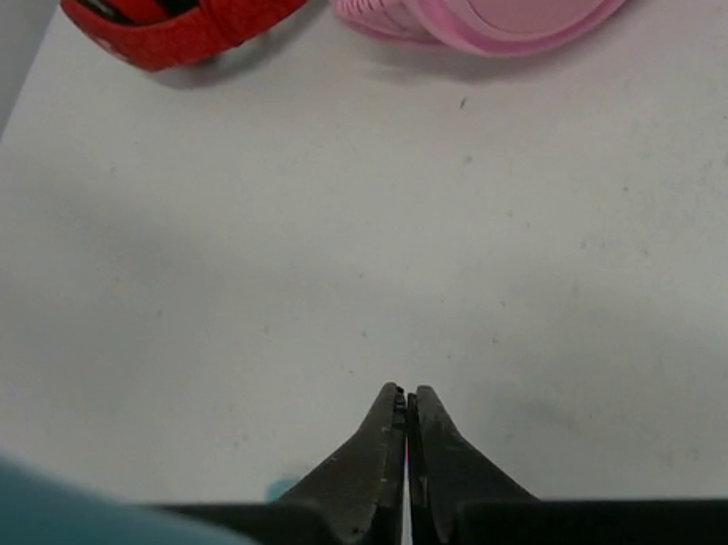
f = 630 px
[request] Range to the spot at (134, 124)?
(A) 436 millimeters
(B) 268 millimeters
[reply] (A) 436 millimeters
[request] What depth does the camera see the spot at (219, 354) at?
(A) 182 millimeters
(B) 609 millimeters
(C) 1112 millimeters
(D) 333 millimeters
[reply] (D) 333 millimeters
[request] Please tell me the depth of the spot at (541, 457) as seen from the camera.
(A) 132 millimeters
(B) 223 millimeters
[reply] (B) 223 millimeters
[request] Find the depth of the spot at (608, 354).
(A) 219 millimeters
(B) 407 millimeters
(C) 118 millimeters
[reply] (A) 219 millimeters
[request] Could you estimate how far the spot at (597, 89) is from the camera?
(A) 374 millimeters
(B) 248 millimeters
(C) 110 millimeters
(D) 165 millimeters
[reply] (B) 248 millimeters
